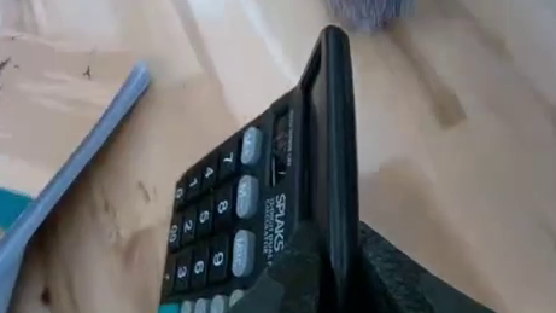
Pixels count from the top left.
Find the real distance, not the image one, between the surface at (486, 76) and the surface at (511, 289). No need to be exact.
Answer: 125 mm.
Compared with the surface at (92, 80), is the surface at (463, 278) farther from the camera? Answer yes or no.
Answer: No.
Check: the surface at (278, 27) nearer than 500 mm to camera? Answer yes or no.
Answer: Yes.
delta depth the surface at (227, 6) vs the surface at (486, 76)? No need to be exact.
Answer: 47 mm.
